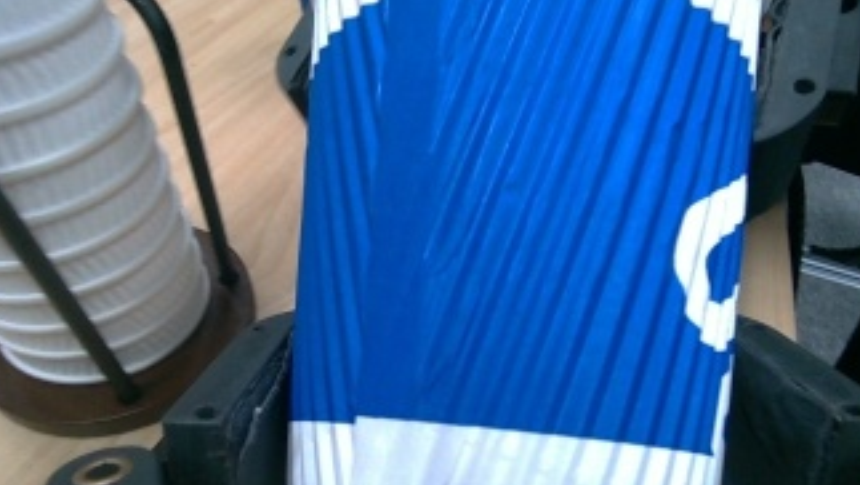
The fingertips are 10.7 centimeters off the tabletop.
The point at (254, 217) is 0.0 centimeters above the tabletop.
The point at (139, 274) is 5.2 centimeters above the tabletop.
